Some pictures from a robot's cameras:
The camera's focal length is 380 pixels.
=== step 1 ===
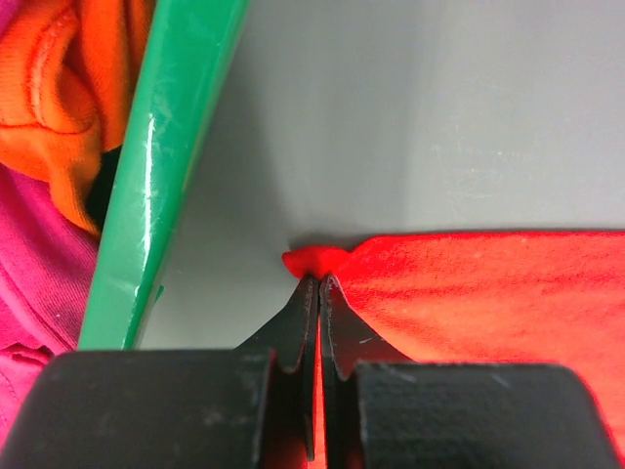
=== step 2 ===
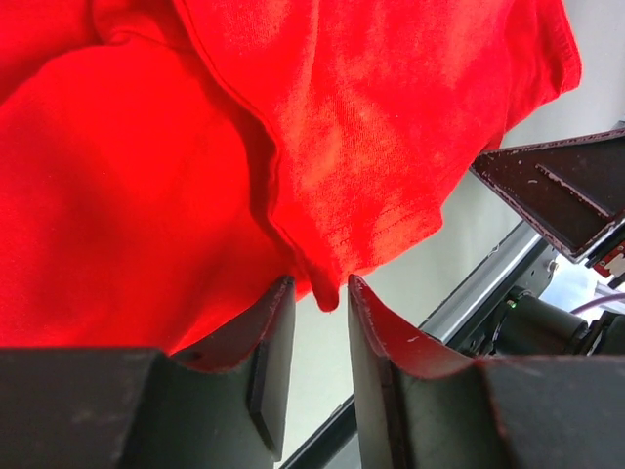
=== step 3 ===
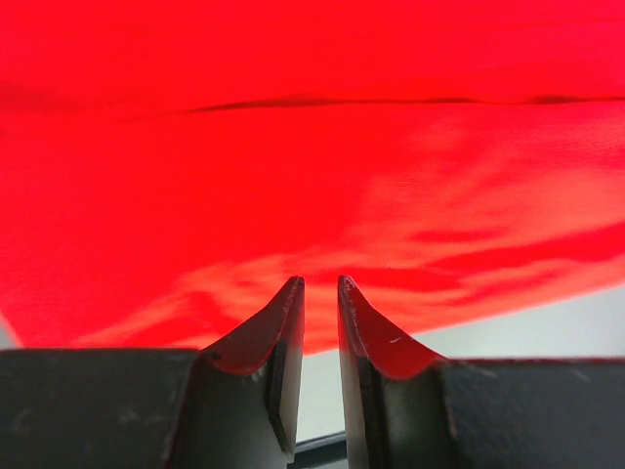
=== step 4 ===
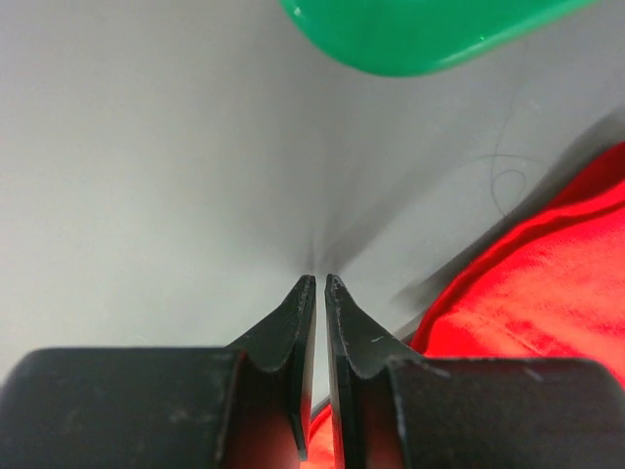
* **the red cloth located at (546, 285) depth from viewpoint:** 14.0 cm
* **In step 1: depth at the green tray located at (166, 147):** 6.2 cm
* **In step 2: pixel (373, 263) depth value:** 16.3 cm
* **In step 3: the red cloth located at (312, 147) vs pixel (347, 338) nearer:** pixel (347, 338)
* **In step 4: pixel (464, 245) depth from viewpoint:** 14.1 cm
